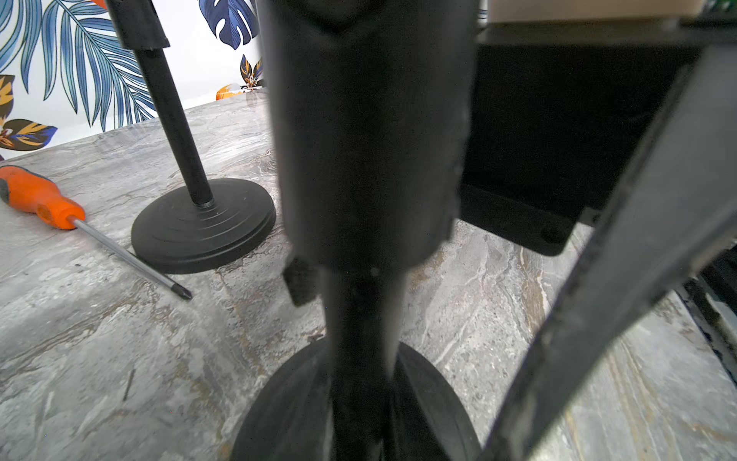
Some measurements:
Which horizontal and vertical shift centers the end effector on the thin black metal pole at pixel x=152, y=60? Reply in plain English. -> In the plane at right angles to the fingers, the tool must move to align with the thin black metal pole at pixel x=152, y=60 by 13.0 cm to the left and 9.7 cm up.
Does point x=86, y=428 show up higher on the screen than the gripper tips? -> No.
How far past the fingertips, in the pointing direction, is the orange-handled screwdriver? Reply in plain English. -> Along the gripper's pointing direction, the orange-handled screwdriver lies ahead of the fingertips by 13.2 cm.
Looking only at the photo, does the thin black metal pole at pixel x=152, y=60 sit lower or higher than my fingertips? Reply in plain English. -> In the photo, the thin black metal pole at pixel x=152, y=60 appears higher than the fingertips.
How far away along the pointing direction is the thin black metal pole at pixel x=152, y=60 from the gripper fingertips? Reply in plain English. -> The approach-axis offset between the TCP and the thin black metal pole at pixel x=152, y=60 is 12.1 cm.
